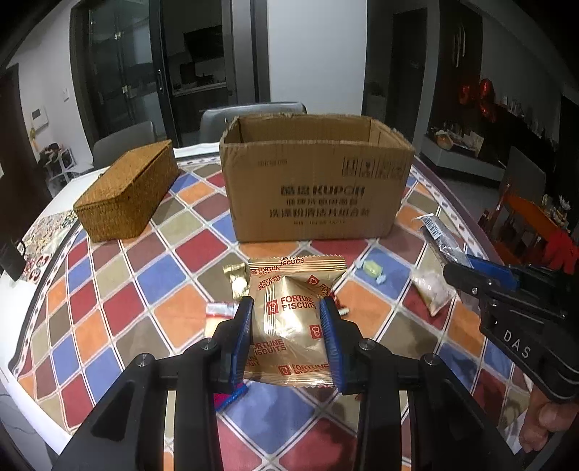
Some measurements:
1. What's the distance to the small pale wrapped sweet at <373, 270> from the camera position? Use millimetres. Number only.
273
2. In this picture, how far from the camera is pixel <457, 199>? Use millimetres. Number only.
407
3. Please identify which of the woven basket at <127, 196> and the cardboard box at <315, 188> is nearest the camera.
cardboard box
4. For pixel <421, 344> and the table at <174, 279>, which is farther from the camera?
table at <174, 279>
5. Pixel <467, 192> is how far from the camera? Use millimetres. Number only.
1836
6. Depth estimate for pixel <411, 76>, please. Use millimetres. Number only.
1878
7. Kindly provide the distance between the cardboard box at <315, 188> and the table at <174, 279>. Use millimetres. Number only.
222
